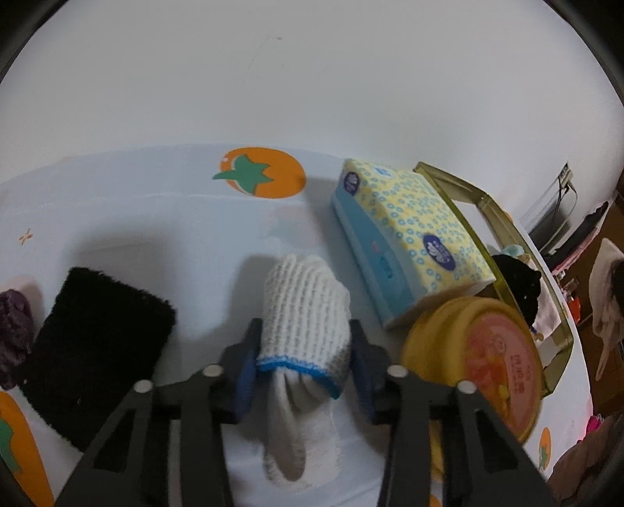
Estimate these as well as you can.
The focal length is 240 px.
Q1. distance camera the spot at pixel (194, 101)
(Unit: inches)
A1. About 7.3 in

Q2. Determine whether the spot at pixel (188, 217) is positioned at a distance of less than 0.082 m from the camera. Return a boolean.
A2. False

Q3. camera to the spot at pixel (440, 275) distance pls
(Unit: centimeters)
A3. About 12.2 cm

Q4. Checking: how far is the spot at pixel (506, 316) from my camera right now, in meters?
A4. About 0.110 m

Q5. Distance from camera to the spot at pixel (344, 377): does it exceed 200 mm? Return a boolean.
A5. False

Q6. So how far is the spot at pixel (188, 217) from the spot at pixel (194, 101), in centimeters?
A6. About 13.9 cm

